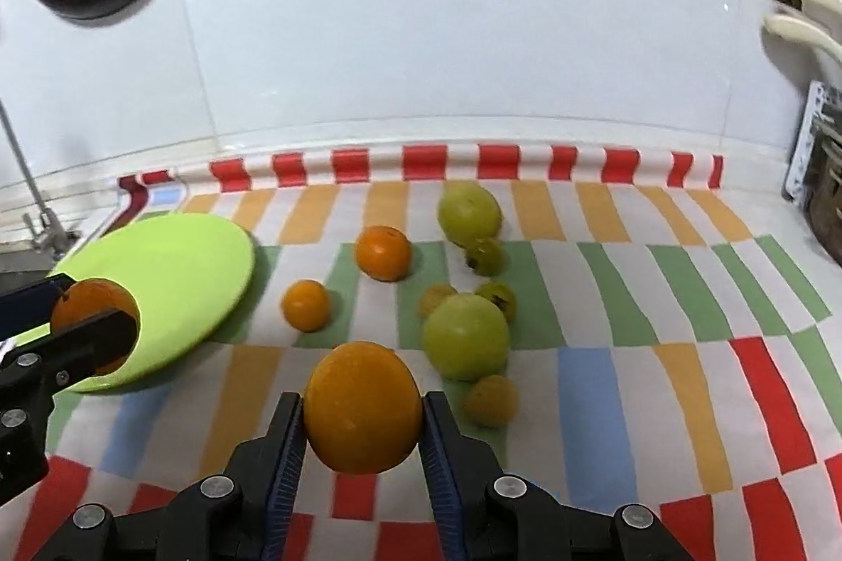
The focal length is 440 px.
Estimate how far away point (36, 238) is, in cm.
41.8
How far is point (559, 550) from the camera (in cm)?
5.9
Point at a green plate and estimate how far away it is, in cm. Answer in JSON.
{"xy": [187, 268], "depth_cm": 35.7}
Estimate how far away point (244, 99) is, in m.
0.42
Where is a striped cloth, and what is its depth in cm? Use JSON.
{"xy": [688, 376], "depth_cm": 21.6}
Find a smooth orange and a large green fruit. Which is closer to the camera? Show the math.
Smooth orange: pixel (361, 395), depth ~ 10.8 cm
Large green fruit: pixel (463, 331), depth ~ 22.7 cm
Depths: 10.8 < 22.7
Answer: smooth orange
